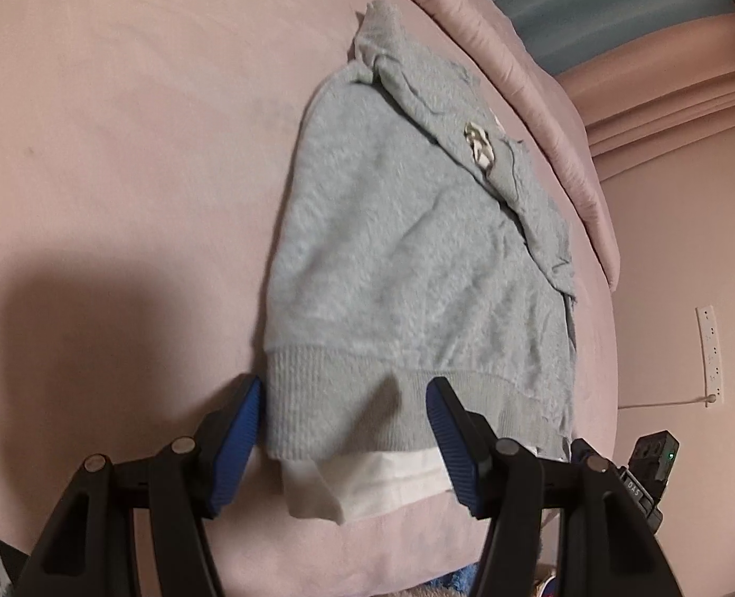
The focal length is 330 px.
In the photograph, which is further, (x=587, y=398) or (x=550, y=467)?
(x=587, y=398)

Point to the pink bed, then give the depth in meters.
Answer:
(111, 167), 0.089 meters

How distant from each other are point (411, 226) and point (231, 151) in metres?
0.105

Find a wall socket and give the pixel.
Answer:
[710, 346]

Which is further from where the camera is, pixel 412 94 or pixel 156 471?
pixel 412 94

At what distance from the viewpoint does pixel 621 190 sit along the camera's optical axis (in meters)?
1.274

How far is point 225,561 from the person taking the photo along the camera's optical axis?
86mm

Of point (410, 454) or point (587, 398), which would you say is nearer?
point (410, 454)

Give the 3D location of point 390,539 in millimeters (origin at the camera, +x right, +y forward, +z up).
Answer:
(14, 137, -125)

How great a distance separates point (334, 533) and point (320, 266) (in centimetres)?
11.9

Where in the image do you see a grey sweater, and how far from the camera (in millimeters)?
(401, 250), 169 millimeters

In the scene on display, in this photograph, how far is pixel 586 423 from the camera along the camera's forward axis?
419 millimetres

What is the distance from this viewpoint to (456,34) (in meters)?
0.438

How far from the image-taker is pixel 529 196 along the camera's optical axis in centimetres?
31.3

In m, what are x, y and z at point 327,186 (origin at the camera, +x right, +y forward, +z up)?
(-0.019, 0.147, 0.053)

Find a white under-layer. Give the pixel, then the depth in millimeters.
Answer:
(380, 489), 120 millimeters

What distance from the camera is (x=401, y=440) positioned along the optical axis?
0.132 meters

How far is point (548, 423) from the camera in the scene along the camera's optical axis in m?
0.255

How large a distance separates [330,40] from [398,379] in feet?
0.813

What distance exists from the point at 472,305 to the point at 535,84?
0.823 meters

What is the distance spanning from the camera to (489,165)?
285 millimetres
